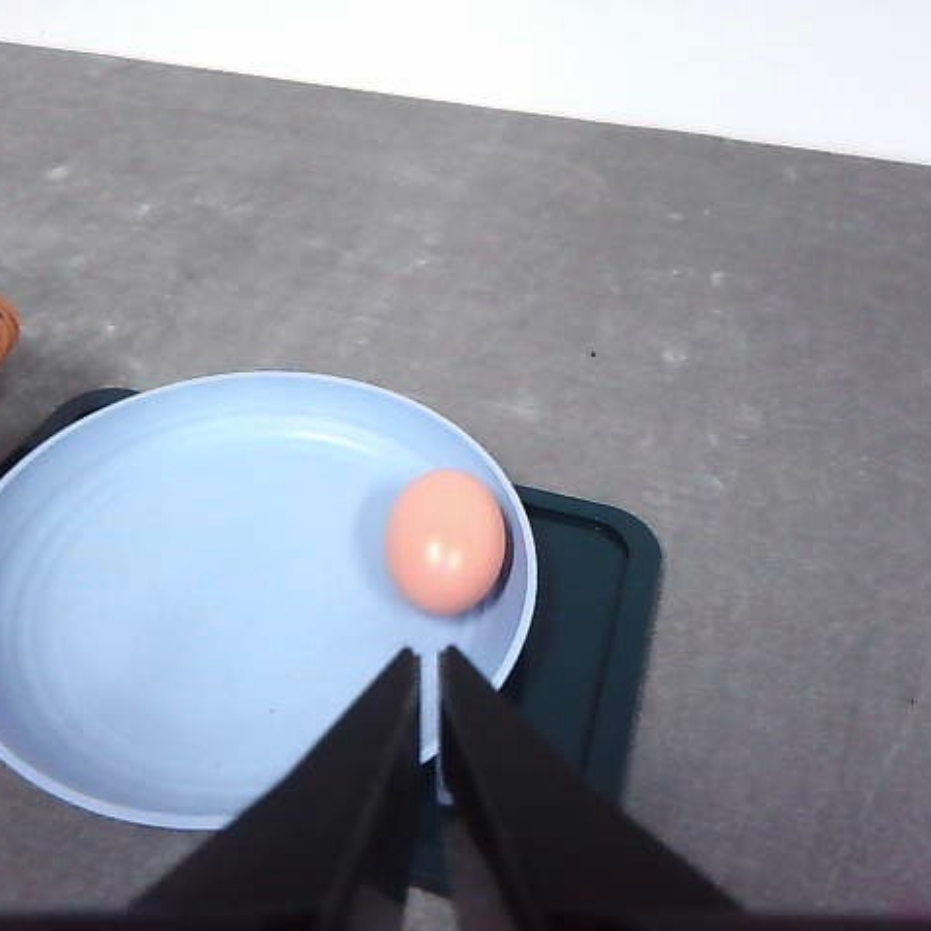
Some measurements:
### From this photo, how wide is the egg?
I'd put it at 1.6 in.

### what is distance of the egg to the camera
Maybe 11.6 in.

